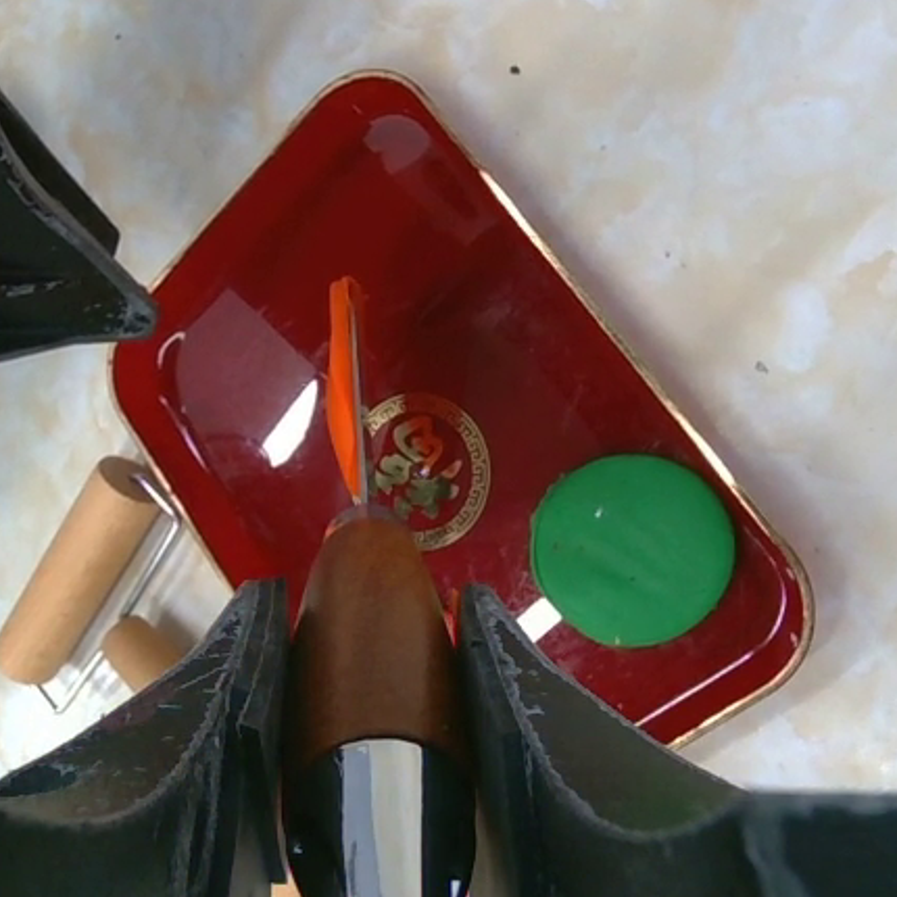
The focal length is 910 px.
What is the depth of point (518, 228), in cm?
29.8
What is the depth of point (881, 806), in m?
0.034
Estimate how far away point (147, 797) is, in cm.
6.3
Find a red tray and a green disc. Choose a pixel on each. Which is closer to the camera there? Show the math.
Red tray: pixel (368, 203), depth: about 32.2 cm
Green disc: pixel (633, 530), depth: about 28.0 cm
Comparison: 28.0 < 32.2
Closer: green disc
